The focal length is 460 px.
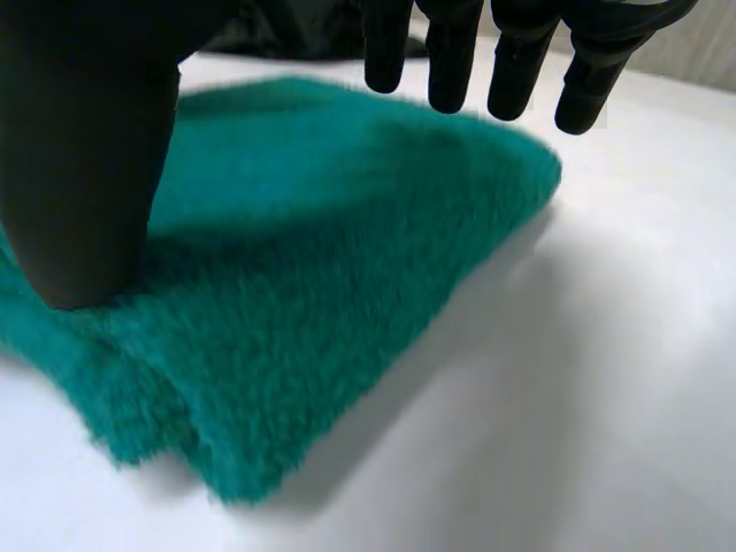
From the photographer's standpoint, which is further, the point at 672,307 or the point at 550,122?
the point at 550,122

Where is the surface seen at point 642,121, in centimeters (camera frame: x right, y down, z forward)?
(23.2, -12.6, 37.4)

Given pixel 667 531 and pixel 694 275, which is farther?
pixel 694 275

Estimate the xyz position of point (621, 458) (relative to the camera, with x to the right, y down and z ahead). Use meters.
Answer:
(0.074, 0.054, 0.129)

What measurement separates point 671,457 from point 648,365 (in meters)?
0.036

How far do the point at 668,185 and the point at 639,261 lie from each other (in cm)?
10.1

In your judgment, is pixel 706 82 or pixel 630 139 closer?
pixel 630 139

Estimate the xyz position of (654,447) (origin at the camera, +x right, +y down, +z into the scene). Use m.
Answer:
(0.086, 0.052, 0.132)

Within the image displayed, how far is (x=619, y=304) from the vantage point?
0.598 ft

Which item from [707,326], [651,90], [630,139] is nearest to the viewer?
[707,326]

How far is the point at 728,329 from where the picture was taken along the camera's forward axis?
17.3cm

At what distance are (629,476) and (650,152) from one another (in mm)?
270

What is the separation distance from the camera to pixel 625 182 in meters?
0.272

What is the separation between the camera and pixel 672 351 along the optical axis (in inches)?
6.41

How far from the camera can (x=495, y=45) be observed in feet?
2.081

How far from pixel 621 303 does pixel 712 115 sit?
0.349 meters

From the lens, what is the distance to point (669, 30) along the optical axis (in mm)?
523

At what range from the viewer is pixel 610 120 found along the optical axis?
371mm

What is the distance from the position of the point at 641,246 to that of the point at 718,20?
455 millimetres

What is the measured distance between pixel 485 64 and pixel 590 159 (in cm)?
27.9

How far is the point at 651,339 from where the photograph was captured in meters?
0.167

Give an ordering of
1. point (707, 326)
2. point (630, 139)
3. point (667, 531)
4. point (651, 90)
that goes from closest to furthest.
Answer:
point (667, 531) < point (707, 326) < point (630, 139) < point (651, 90)

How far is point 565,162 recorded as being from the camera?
29.0 centimetres
